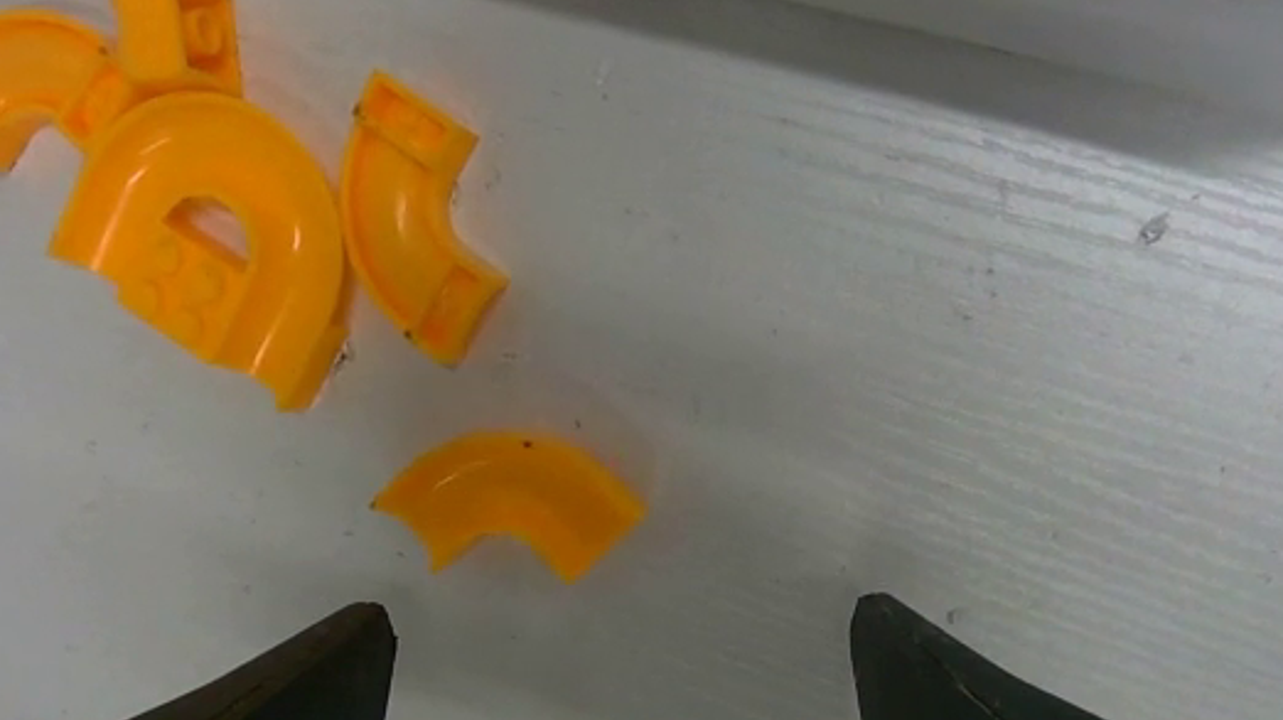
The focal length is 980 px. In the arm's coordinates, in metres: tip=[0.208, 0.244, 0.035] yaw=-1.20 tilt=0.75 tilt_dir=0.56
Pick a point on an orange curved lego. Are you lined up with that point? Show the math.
Orange curved lego: pixel (264, 313)
Where the gripper would land if lowered straight down: (636, 597)
Offset right in the image ≈ -0.058 m
Offset up in the image ≈ 0.047 m
Image right, in the arm's axes = (cos(yaw), sin(yaw)) = (cos(-1.20), sin(-1.20)) = (0.362, -0.932)
Image up, in the arm's axes = (-sin(yaw), cos(yaw)) = (0.932, 0.362)
Move = offset right × image right + offset up × image up = -0.058 × (0.362, -0.932) + 0.047 × (0.932, 0.362) = (0.023, 0.071) m
Target = tip + move = (0.208, 0.244) + (0.023, 0.071) = (0.231, 0.315) m
Length of the move = √(0.023² + 0.071²) = 0.075 m
Lined up (within 0.02 m)? 0.075 ≥ 0.02, so no
